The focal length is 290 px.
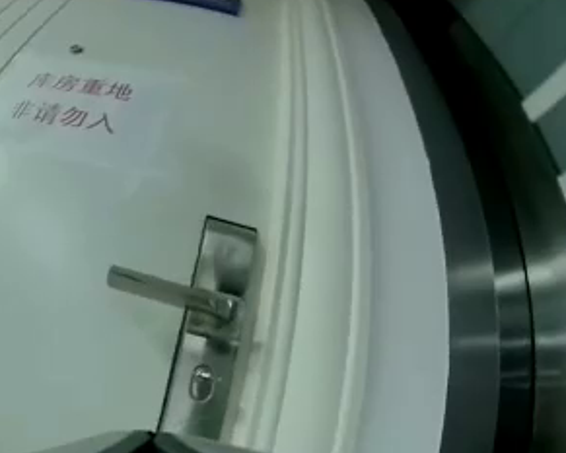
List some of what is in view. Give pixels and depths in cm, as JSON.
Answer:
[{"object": "lever handle", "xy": [164, 290], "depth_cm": 25.0}]

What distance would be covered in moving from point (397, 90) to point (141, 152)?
1.892 feet

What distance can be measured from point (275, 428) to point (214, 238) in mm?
227

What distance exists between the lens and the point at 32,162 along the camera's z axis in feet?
0.97

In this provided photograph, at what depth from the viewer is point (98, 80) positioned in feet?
1.31

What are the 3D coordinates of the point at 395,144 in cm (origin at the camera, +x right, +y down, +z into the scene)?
(20.4, -14.4, 55.8)

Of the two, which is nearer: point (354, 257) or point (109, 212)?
point (109, 212)

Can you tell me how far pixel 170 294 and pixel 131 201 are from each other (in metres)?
0.15

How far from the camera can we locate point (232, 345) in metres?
0.30

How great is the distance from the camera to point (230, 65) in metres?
0.53

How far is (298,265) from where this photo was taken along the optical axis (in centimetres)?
35.7

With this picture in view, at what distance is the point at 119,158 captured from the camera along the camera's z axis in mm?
353

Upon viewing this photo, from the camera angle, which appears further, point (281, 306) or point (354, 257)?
point (354, 257)

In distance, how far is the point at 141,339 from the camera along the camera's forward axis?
272 mm

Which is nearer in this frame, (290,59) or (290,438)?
(290,438)

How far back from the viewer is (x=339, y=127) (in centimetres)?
48.1

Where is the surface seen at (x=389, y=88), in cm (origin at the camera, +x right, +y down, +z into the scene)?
(24.3, -29.4, 66.2)

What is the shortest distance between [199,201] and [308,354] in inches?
8.95
